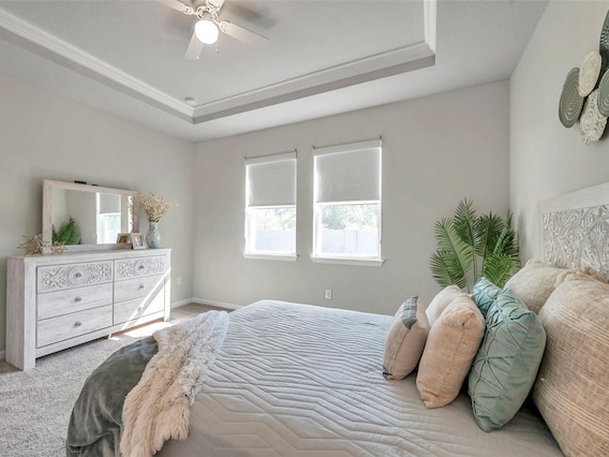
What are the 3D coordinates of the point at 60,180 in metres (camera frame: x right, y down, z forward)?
(-2.71, -0.53, 2.99)

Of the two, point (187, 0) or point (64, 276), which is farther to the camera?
point (64, 276)

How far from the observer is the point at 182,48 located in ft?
8.29

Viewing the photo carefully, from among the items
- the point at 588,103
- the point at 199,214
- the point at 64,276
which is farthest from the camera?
the point at 199,214

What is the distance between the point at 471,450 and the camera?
0.86m

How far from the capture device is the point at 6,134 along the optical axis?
2.59m

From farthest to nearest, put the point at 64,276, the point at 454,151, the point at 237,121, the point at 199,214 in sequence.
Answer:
1. the point at 199,214
2. the point at 237,121
3. the point at 454,151
4. the point at 64,276

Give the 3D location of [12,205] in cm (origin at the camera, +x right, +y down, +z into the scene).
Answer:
(-289, -23, 263)

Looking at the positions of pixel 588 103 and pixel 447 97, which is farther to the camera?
pixel 447 97

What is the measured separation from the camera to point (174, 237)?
14.4 feet

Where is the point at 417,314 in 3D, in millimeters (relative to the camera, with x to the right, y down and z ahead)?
(523, 402, 1349)

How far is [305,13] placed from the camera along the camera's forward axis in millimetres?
2147

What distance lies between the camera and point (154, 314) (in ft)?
11.8

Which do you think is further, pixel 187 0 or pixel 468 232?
pixel 468 232

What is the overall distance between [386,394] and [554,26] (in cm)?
235

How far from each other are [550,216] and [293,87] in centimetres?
260

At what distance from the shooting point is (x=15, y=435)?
1613 mm

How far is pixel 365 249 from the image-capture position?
11.8ft

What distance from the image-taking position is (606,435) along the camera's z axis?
729 mm

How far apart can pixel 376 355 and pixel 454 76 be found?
272 cm

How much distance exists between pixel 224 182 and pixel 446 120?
10.3ft

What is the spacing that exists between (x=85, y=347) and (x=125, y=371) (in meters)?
2.29

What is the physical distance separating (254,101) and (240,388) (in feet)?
10.5
